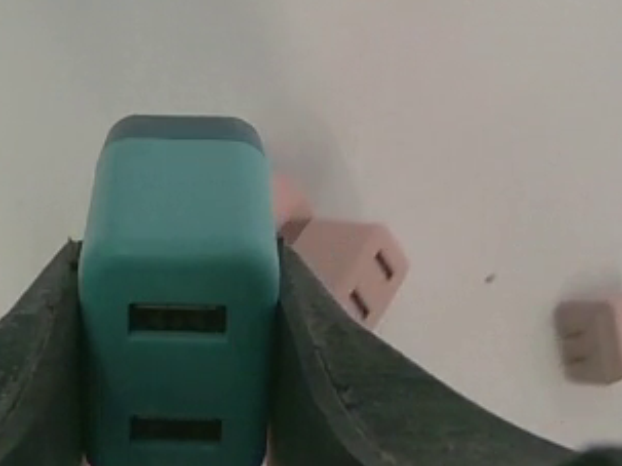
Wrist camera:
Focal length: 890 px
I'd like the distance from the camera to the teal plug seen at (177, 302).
Around 11.6 cm.
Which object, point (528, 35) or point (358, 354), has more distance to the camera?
Point (528, 35), by depth.
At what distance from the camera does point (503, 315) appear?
Around 47.1 cm.
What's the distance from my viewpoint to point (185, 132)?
It's 14.3 cm away.
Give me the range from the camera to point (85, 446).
Its depth is about 10.4 cm.
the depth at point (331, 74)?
That's 40.7 cm.
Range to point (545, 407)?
48.6 cm from the camera.
